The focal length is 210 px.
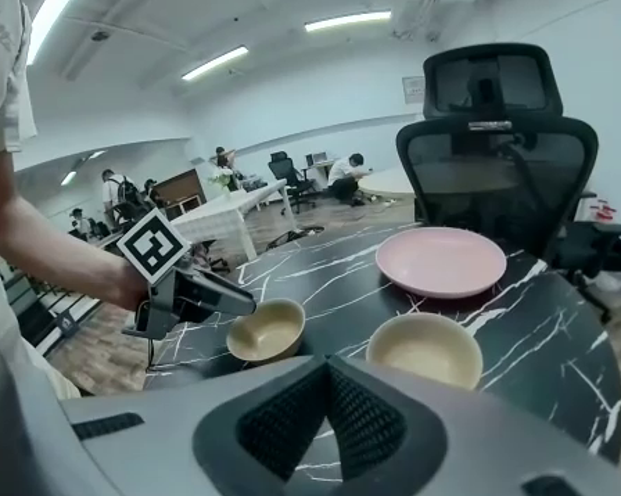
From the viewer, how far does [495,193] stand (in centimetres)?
42.4

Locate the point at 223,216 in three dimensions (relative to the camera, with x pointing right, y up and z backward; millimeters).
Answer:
(-589, 213, -1375)

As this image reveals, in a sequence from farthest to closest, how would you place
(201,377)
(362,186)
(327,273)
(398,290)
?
(362,186) → (327,273) → (398,290) → (201,377)

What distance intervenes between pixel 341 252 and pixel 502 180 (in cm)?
45.4

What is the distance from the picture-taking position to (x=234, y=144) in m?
4.353

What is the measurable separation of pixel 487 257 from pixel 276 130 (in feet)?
15.146

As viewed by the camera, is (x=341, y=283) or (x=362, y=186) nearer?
(x=341, y=283)

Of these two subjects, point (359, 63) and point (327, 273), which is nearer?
point (327, 273)

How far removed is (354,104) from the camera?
3.609m

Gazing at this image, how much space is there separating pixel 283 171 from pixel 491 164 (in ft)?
12.512

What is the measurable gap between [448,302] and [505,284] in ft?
0.403

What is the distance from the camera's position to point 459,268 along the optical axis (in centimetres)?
34.2

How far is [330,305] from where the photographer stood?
1.177ft

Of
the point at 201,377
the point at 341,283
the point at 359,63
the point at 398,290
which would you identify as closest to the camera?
the point at 201,377

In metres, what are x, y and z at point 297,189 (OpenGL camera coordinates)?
(-0.253, 1.104, -3.861)

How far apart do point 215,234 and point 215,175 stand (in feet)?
2.094

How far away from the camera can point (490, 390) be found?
15.4 centimetres

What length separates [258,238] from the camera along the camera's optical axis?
3.037m

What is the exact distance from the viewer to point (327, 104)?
145.10 inches

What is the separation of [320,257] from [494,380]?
0.435m

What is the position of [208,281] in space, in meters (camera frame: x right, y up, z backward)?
(-0.137, -0.045, -0.267)

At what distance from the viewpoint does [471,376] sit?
0.475 ft

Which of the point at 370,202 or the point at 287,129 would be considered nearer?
the point at 370,202
